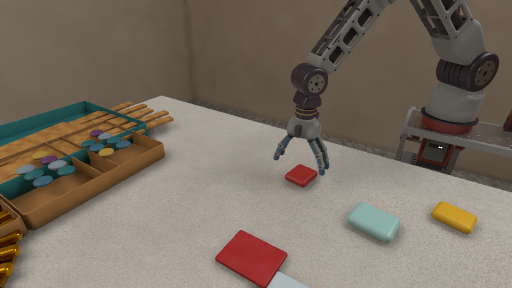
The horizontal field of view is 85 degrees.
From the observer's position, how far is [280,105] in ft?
9.547

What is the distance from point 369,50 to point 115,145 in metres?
2.024

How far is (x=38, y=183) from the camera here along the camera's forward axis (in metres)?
0.728

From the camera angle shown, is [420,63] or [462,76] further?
[420,63]

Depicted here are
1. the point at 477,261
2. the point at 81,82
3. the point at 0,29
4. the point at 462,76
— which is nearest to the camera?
the point at 477,261

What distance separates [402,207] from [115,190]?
2.660 feet

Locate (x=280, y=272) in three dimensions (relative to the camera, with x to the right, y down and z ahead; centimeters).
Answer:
(5.0, 26.3, 57.4)

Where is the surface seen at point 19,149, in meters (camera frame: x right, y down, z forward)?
(-0.783, 0.018, 0.929)

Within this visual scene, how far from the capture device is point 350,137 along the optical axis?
2.634 meters

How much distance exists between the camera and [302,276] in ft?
1.901

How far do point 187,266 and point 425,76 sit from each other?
7.252 feet

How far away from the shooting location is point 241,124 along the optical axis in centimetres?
121.7

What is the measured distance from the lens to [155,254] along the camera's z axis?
0.623 m

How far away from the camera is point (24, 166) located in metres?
0.790

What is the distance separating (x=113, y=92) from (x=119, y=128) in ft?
5.925

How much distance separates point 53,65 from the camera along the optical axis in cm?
215.5

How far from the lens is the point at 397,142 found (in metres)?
2.419

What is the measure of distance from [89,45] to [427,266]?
269.4cm

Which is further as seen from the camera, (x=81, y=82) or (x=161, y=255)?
(x=81, y=82)

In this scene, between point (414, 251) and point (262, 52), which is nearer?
point (414, 251)

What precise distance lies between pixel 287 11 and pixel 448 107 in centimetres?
189.9

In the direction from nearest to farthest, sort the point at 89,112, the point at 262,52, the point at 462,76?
the point at 462,76, the point at 89,112, the point at 262,52

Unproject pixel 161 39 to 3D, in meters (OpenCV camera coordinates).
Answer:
(-0.981, -1.085, 2.915)
